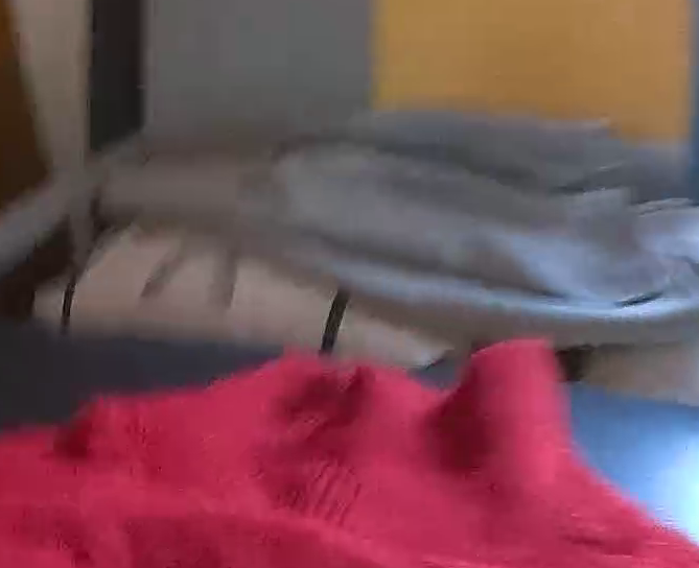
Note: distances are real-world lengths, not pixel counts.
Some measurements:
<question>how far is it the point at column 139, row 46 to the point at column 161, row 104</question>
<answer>13.6 cm</answer>
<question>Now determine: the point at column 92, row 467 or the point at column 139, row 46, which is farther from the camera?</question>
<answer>The point at column 139, row 46</answer>
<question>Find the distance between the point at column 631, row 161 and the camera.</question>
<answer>66.1 cm</answer>
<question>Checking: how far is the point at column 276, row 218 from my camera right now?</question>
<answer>66.4 cm</answer>
